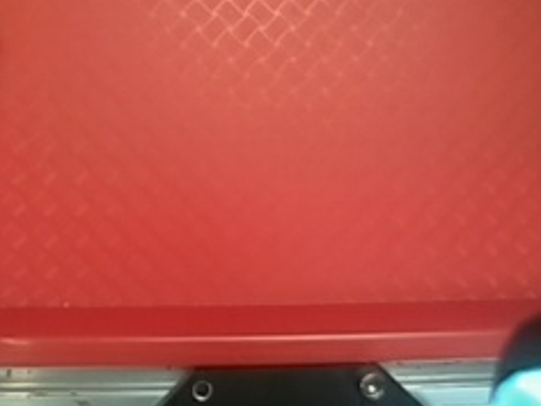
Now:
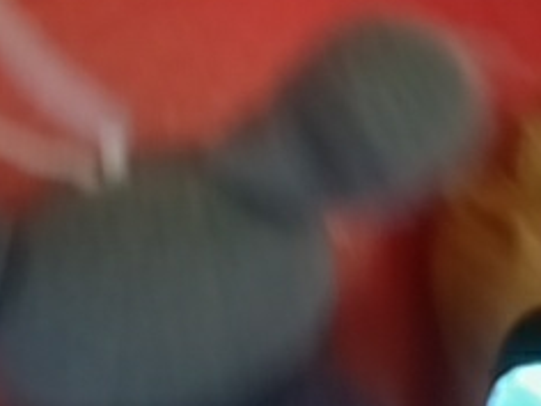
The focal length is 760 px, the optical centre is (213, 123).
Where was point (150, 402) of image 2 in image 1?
out of view
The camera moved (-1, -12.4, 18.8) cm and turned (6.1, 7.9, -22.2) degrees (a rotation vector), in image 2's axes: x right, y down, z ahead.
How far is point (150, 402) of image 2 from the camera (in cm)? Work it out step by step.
In image 1: out of view, so can't triangulate
Estimated depth ≈ 6.8 cm
